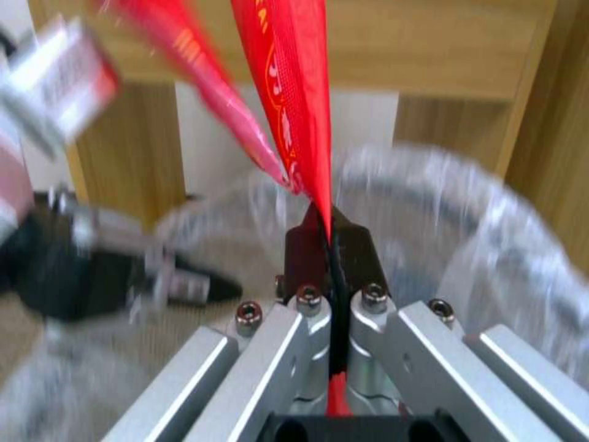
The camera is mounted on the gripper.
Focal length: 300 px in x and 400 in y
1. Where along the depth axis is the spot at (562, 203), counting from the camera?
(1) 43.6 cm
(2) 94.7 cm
(1)
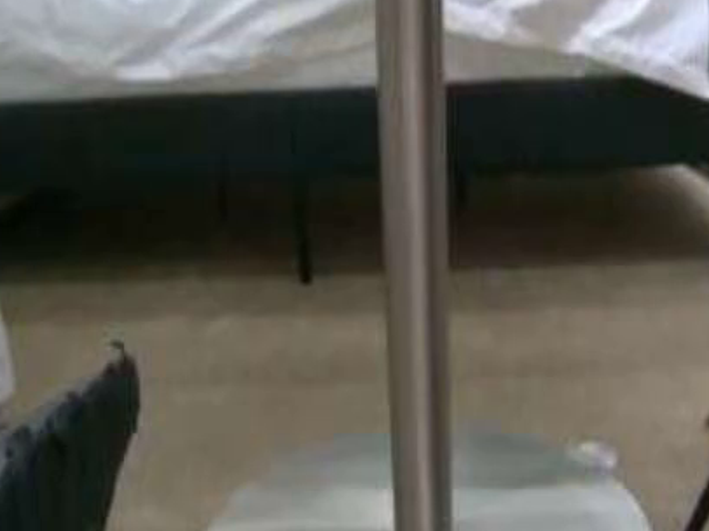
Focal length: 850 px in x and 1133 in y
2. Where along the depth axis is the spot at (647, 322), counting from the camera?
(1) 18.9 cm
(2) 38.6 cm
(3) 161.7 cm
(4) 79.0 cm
(3)
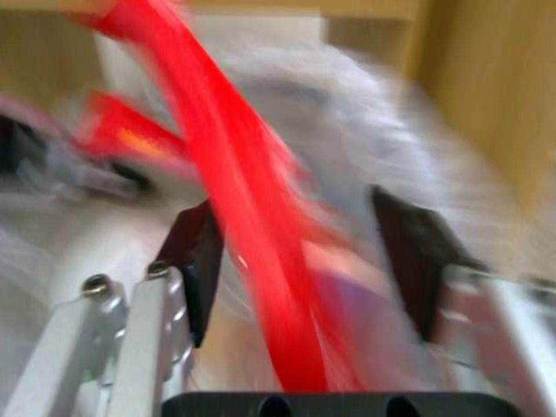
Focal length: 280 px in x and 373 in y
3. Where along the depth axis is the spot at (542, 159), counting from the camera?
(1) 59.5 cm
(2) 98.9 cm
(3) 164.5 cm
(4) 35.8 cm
(4)
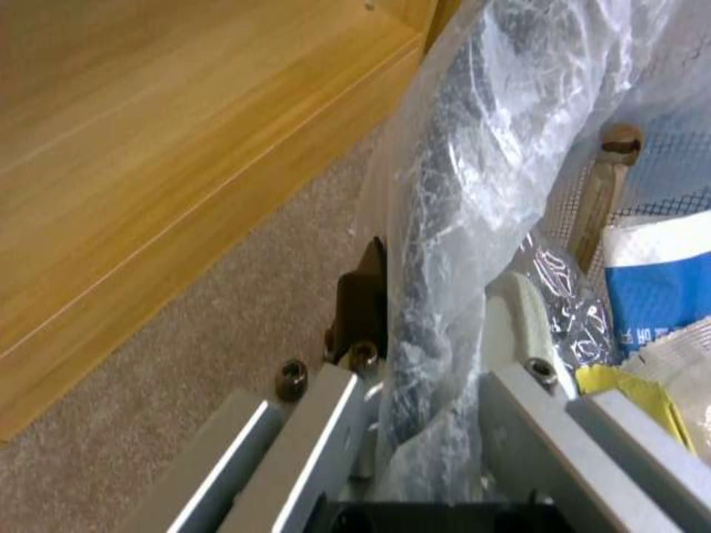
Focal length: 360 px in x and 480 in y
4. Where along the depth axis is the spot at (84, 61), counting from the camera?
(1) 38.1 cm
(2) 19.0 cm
(1)
